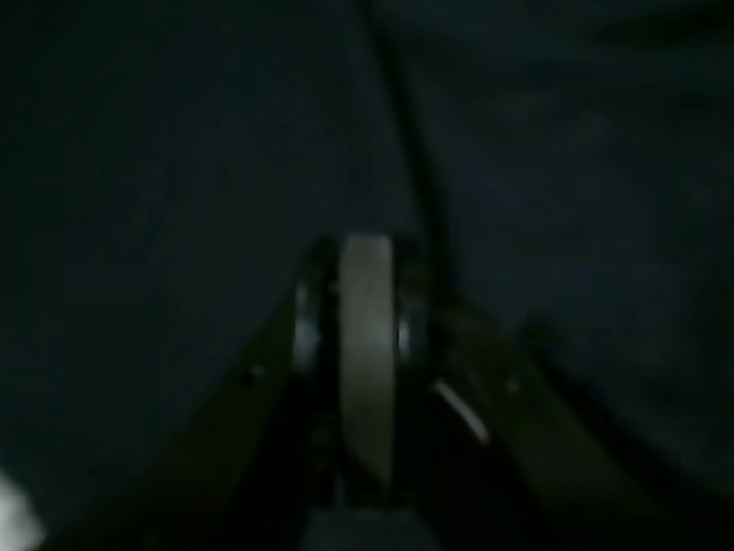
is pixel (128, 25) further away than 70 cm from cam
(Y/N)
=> N.
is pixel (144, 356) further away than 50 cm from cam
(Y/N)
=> N.
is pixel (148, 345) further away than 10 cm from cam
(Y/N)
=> Y.
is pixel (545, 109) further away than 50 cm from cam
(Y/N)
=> N.
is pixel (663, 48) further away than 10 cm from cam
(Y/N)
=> Y.
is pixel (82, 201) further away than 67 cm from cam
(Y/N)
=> N.
